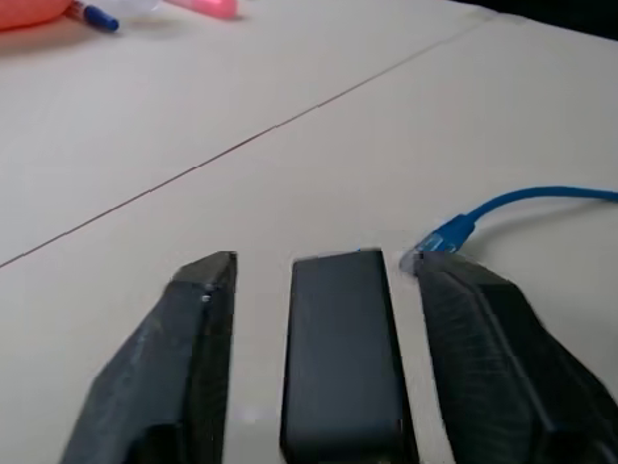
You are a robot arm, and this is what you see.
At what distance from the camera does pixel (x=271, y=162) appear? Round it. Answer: 10 inches, roughly.
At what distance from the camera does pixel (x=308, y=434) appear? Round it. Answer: 3 inches, roughly.
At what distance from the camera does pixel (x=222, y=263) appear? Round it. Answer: 4 inches, roughly.
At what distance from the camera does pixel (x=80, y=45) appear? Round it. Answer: 15 inches, roughly.
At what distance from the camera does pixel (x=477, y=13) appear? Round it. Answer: 21 inches, roughly.
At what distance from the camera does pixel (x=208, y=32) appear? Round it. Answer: 17 inches, roughly.
